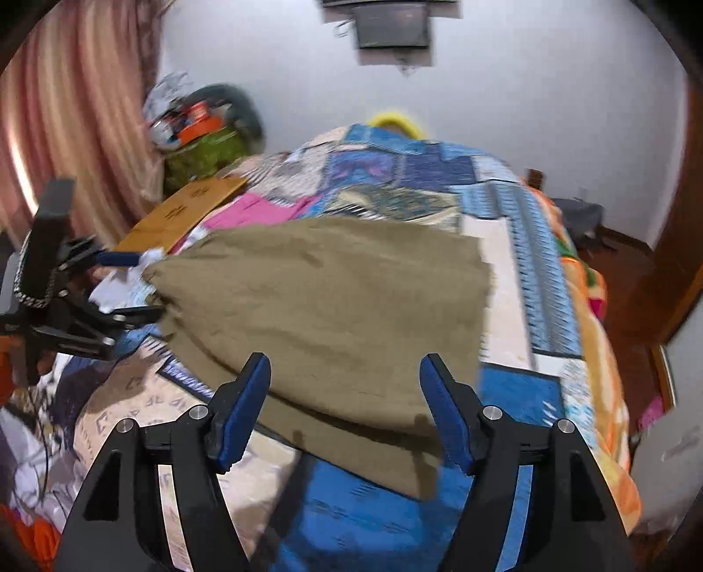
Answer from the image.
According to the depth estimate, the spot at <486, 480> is 4.8 cm from the camera.
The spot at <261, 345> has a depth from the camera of 20.8 cm.
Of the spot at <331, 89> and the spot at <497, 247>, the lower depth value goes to the spot at <497, 247>.
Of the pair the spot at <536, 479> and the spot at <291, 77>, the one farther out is the spot at <291, 77>.
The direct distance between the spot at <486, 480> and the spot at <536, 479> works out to 3.2 cm.
